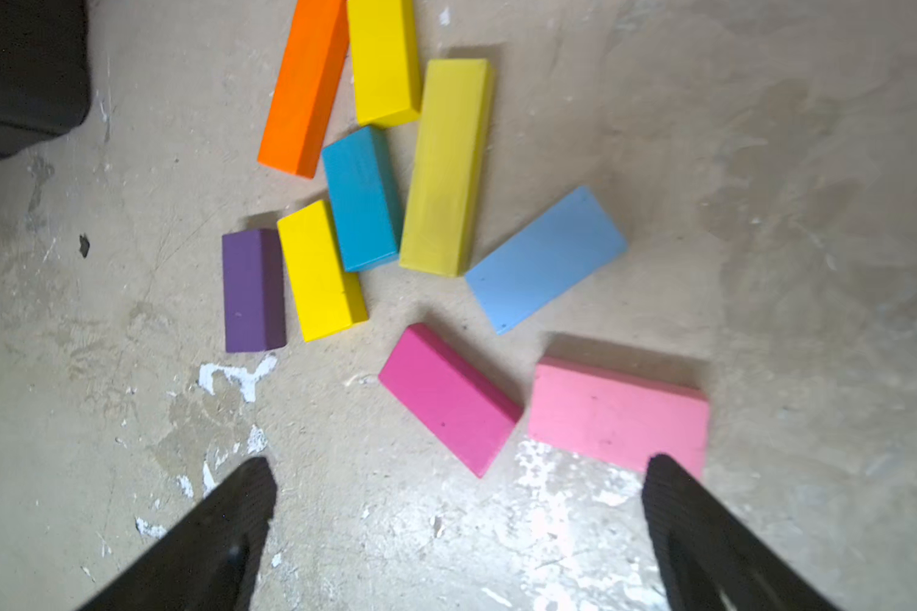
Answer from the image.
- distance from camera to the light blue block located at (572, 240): 16 centimetres.
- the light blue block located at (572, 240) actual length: 6 centimetres.
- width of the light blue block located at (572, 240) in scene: 3 centimetres.
